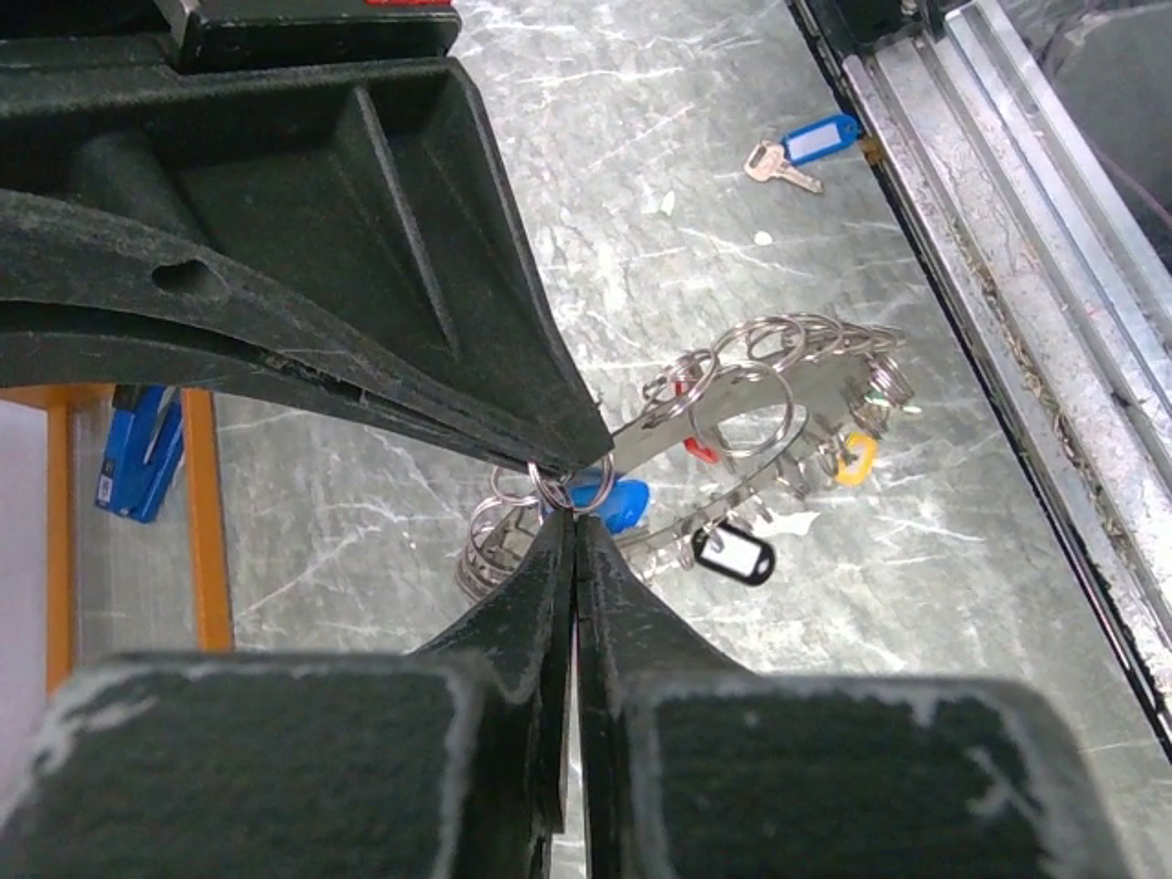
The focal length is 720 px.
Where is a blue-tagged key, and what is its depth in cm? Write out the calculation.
Pixel: (835, 132)
Edges: (786, 152), (858, 124)
Size in pixels = sqrt((858 - 786)**2 + (152 - 124)**2) = 77 px
Actual size ~ 4.6 cm
Depth = focal length * actual size / size in pixels = 720 * 4.6 / 77 = 43.0 cm
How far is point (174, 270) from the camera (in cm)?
9.9
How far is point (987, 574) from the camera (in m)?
0.36
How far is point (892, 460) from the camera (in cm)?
38.7
